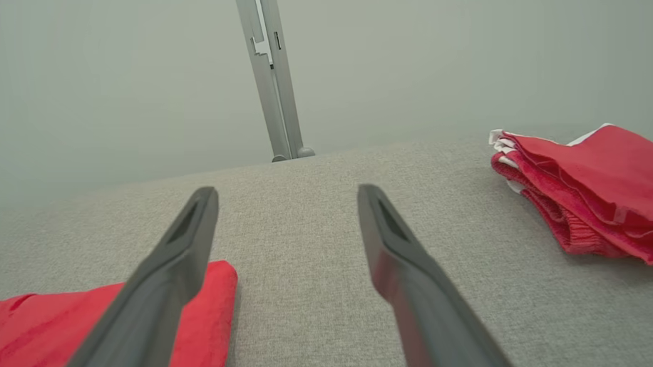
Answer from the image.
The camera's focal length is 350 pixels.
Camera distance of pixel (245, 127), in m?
approx. 0.774 m
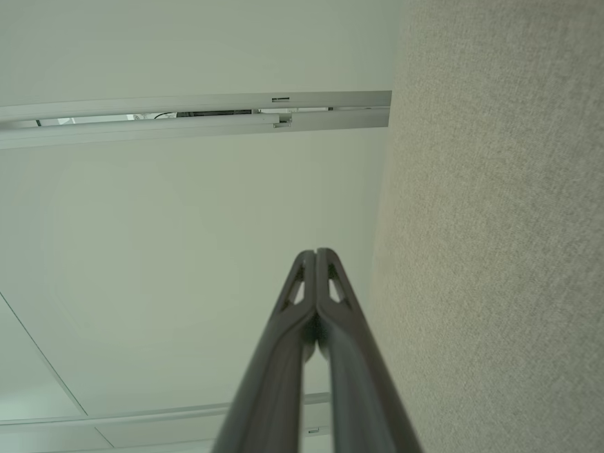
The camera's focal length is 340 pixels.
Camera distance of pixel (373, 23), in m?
approx. 0.628 m
